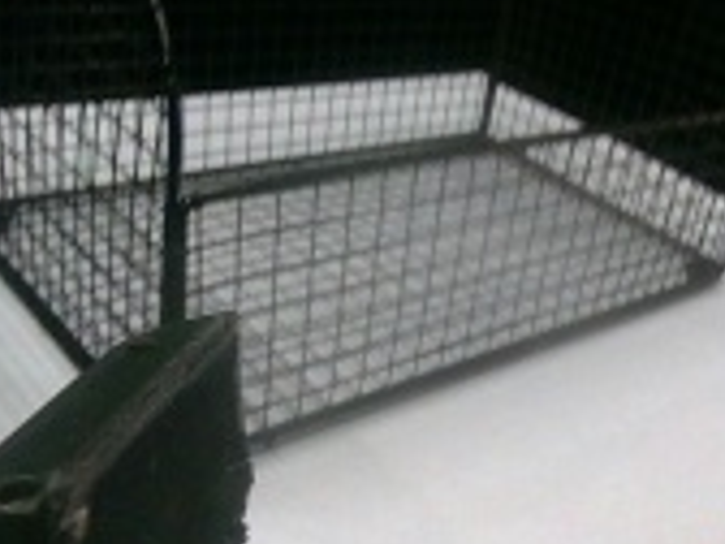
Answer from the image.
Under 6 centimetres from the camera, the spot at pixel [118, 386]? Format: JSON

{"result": false}

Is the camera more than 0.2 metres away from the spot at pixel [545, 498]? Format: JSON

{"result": true}

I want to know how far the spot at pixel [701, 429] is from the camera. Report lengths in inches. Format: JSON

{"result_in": 14.4}

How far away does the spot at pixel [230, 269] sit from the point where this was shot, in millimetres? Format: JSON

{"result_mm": 433}

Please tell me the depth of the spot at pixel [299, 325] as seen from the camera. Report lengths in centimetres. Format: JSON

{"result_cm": 39.8}

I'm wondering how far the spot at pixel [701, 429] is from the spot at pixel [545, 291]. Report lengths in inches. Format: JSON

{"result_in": 4.3}

